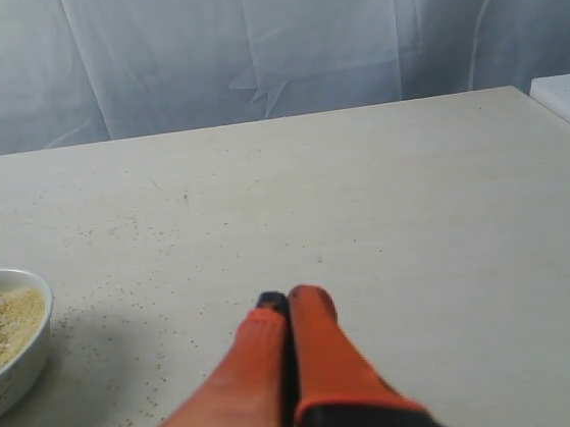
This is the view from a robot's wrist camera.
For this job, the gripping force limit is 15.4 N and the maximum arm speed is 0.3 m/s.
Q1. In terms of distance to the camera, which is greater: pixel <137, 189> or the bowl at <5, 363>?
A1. Pixel <137, 189> lies farther out.

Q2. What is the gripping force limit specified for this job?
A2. 15.4 N

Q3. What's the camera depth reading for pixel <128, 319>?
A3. 0.390 meters.

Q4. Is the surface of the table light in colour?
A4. Yes

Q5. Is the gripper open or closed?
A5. Closed

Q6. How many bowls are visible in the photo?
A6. One

